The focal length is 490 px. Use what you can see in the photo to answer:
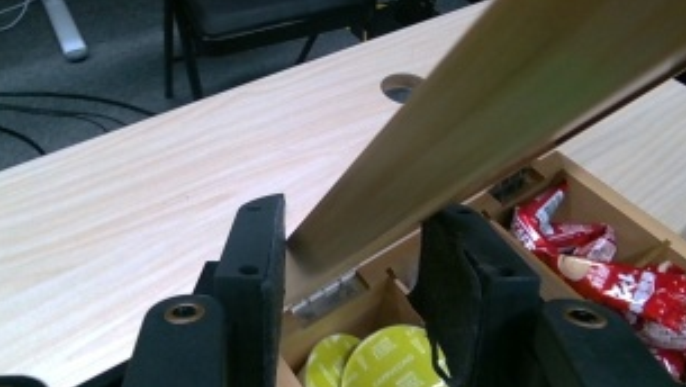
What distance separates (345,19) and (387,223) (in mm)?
1035

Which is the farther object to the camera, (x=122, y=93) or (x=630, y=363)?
(x=122, y=93)

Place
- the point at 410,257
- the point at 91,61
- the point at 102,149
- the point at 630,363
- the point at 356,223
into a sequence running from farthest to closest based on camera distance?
the point at 91,61
the point at 102,149
the point at 410,257
the point at 356,223
the point at 630,363

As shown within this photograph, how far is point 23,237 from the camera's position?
0.320 meters

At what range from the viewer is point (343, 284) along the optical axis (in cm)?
23.5

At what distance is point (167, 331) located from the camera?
0.064 meters

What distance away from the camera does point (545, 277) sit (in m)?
0.250

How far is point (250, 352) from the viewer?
7.5cm

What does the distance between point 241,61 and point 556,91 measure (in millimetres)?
1554

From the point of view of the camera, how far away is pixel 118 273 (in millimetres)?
308

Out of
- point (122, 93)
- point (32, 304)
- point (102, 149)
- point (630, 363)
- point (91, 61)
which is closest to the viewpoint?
point (630, 363)

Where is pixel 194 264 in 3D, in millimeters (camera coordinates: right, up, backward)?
(-99, -47, -318)

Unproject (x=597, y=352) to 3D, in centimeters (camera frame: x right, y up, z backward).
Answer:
(3.1, -2.0, -6.2)

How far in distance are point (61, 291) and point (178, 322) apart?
0.921 feet

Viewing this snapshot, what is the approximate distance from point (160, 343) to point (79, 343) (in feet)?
0.852

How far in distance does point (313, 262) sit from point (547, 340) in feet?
0.160

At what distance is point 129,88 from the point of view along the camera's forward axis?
4.663 ft

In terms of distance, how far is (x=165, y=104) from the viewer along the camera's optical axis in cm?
139.1

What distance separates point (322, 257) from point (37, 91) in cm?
158.9

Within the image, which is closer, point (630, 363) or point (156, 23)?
point (630, 363)

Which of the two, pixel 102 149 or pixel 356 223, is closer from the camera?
pixel 356 223

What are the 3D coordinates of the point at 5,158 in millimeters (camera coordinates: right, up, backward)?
(-862, 90, -1193)

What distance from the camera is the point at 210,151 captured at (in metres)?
0.392
